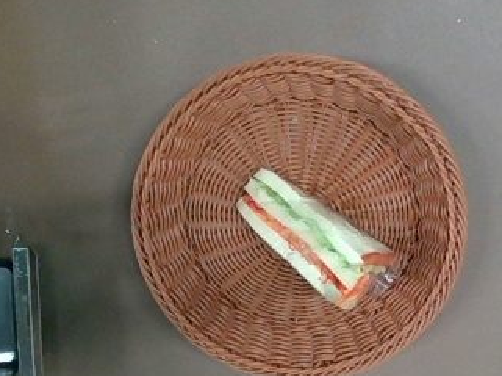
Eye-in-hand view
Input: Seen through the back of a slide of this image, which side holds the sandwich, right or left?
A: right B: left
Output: B
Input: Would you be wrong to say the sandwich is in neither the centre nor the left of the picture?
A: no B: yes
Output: A
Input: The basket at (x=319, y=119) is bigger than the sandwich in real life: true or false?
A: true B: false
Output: A
